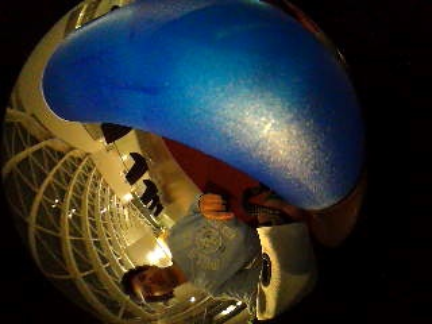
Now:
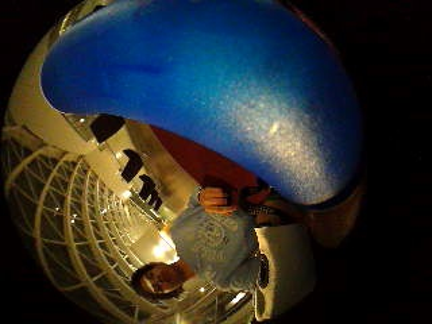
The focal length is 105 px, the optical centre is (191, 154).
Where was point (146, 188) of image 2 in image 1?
[148, 193]
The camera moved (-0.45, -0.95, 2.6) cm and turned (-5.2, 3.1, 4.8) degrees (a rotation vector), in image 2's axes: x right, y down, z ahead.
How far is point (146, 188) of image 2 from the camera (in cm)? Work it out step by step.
Same point in image 1: (148, 193)
Lens distortion: small
Without the rotation = (148, 193) rotated by (5.2, -3.1, -4.8) degrees = (146, 187)
Disparity in y = 187 - 188 = -1 px, too small to triangulate
Depth ~ 364.4 cm
